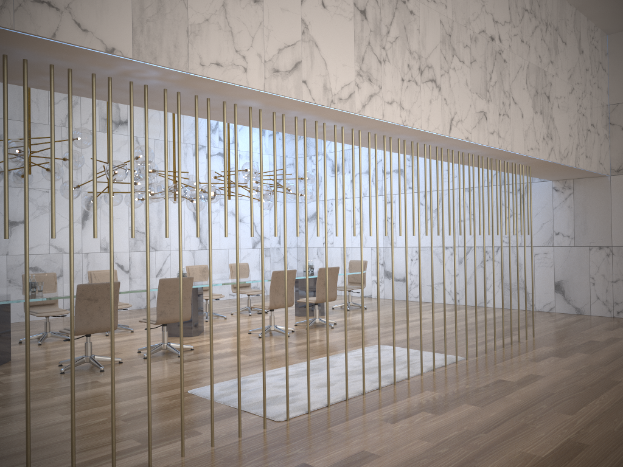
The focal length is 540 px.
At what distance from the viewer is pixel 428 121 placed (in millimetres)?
5336

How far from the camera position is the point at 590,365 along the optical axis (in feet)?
19.6

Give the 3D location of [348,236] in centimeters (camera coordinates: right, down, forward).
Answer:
(94, 7, 1380)

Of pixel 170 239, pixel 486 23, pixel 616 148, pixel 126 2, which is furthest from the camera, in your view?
pixel 170 239

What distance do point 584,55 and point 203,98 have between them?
7253 mm

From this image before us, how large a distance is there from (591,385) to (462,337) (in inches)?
105

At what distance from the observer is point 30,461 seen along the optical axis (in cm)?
293

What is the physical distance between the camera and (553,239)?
10223 mm

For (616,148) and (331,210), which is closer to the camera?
(616,148)

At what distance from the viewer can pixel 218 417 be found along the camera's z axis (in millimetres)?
4408

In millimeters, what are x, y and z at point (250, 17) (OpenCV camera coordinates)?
(-425, -1502, 3747)

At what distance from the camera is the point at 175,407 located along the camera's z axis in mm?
4681

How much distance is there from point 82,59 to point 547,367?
541 cm

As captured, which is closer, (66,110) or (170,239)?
(66,110)

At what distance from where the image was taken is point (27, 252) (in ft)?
9.64

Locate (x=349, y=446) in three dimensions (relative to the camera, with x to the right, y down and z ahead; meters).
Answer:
(0.26, 1.48, 3.75)

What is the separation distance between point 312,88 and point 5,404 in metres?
3.90

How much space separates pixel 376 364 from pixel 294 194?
3961 mm

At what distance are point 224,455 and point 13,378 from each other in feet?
11.2

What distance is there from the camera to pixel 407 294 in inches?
216

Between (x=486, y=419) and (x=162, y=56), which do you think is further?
(x=486, y=419)

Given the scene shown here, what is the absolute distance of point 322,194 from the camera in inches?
569

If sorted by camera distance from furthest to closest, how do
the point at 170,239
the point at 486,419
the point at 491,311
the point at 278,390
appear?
1. the point at 170,239
2. the point at 491,311
3. the point at 278,390
4. the point at 486,419
